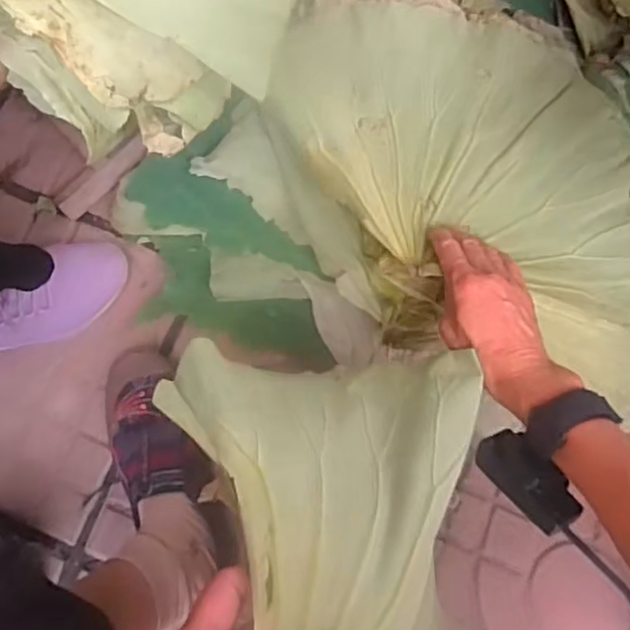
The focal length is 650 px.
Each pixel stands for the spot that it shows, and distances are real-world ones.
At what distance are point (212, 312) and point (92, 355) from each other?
0.132m

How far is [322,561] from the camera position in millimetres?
377

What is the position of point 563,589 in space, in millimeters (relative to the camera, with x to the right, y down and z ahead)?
(229, 244, 708)

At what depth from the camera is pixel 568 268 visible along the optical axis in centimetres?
65.4

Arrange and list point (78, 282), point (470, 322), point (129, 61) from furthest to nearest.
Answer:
1. point (78, 282)
2. point (470, 322)
3. point (129, 61)

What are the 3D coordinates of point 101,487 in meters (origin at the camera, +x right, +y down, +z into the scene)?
(-0.220, 0.164, 0.700)

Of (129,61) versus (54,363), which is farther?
(54,363)

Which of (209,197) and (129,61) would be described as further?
(209,197)

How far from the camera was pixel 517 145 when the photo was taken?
65.9cm

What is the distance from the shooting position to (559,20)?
0.733 m

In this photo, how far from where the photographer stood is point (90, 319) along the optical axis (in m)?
0.692

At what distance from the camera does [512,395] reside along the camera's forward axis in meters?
0.497

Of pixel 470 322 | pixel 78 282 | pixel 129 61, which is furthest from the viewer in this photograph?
pixel 78 282

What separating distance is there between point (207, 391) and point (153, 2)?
0.272 m

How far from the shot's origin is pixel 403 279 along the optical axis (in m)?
0.612

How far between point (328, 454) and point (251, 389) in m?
0.069

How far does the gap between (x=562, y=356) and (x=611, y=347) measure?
0.064m

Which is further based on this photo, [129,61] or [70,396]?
[70,396]

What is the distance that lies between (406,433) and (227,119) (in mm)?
395

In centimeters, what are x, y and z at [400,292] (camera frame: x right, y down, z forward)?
(7.5, -2.8, 61.4)

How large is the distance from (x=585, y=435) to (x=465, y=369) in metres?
0.095

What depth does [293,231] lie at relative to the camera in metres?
0.665

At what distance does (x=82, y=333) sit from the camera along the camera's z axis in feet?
2.262
